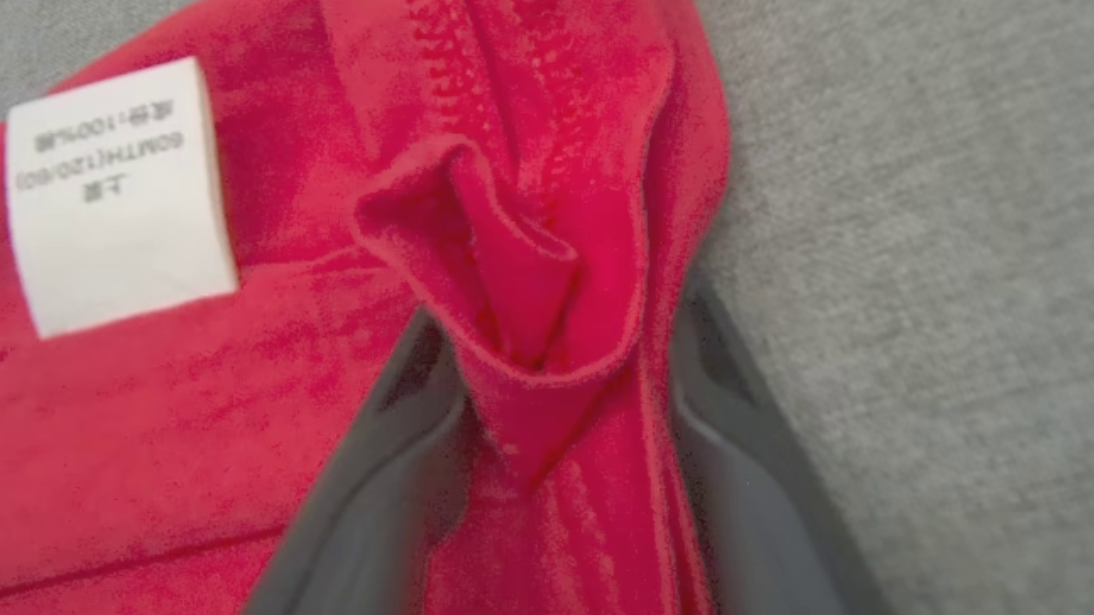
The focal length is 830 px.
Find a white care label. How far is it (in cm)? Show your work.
Pixel: (119, 220)
Opposite edges: (88, 86), (144, 311)
Span in the image = √((144 - 88)² + (311 - 86)²) = 232 px
Real span ≈ 3.0 cm
Depth = focal length · real span / span in the image = 830 · 3.0 / 232 = 10.7 cm
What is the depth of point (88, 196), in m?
0.101
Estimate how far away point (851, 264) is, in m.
0.086
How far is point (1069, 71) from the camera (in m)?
0.085
